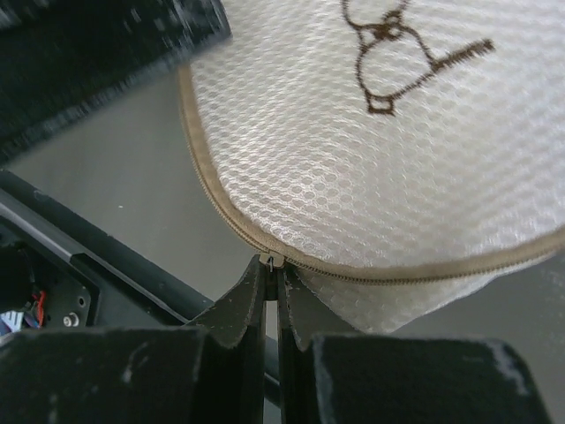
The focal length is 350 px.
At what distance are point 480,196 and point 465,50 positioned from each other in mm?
41

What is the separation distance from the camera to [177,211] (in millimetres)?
257

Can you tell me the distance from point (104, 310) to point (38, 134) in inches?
10.35

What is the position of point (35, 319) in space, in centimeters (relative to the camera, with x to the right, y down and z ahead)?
(-24.6, 10.4, 34.0)

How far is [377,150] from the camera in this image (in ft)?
0.354

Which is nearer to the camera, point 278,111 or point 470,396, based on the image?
point 470,396

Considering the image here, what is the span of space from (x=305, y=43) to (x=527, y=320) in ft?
0.527

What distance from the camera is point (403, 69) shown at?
0.103 m

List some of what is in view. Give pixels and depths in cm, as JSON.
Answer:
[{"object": "tan zipper", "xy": [380, 275], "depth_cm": 11.2}, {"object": "laundry bag", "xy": [371, 150], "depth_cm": 10.9}]

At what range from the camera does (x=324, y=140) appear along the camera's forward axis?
0.382ft

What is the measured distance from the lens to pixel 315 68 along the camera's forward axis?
117 millimetres

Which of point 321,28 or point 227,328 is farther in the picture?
point 321,28

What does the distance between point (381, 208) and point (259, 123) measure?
5.4 centimetres

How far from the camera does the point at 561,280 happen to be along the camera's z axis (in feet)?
0.512

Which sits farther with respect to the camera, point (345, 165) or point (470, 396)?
point (345, 165)

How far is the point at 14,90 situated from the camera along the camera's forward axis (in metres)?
0.078

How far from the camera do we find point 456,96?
3.82 inches

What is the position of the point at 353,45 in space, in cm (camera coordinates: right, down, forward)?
(2.3, -5.4, 11.0)
